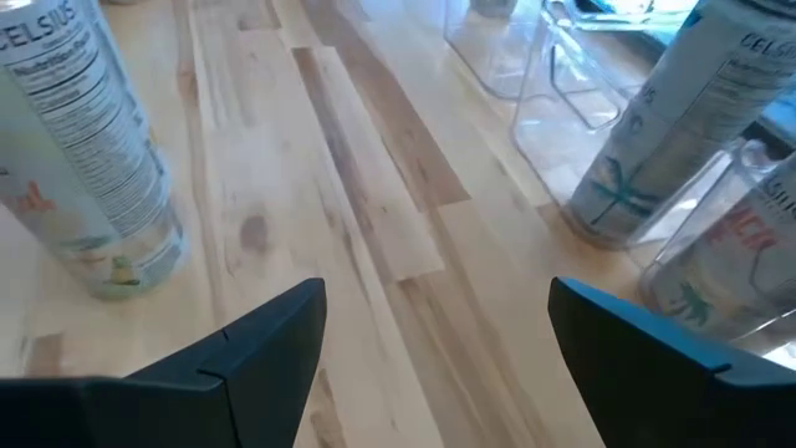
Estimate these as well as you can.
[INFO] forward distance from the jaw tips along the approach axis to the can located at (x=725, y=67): 9.8 centimetres
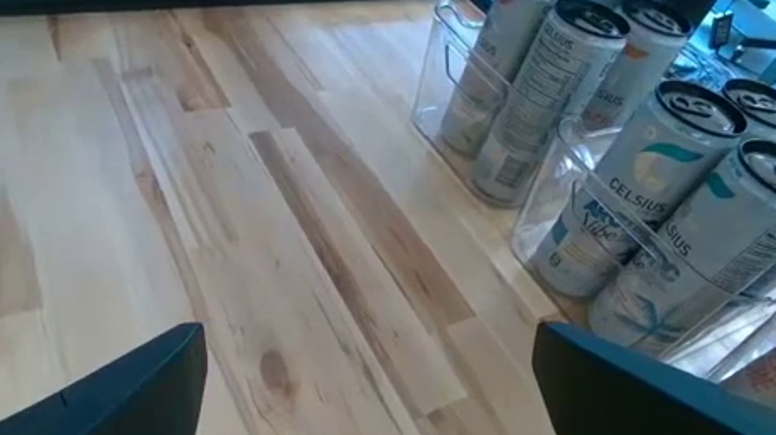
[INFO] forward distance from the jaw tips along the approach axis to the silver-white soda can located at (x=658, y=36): 32.6 centimetres
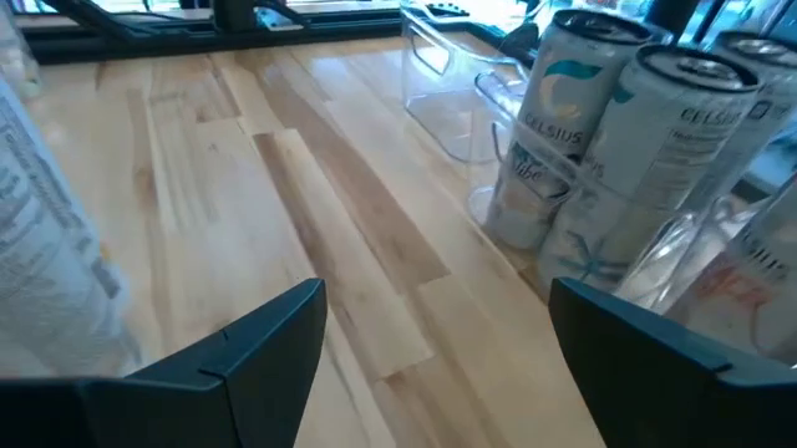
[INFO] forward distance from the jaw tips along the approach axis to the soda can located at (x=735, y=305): 7.2 centimetres
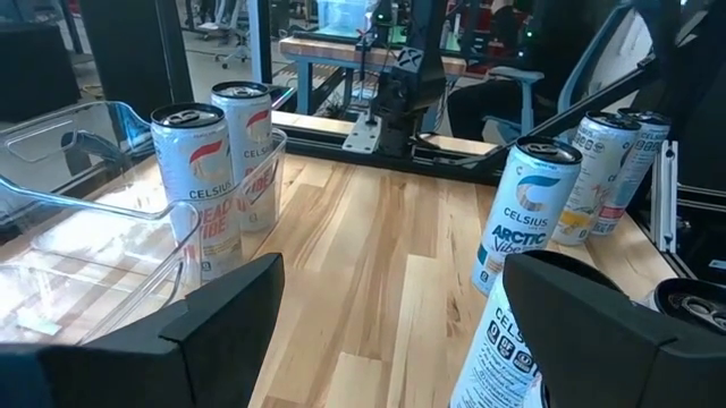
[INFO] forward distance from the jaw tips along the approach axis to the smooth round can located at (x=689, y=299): 4.6 centimetres
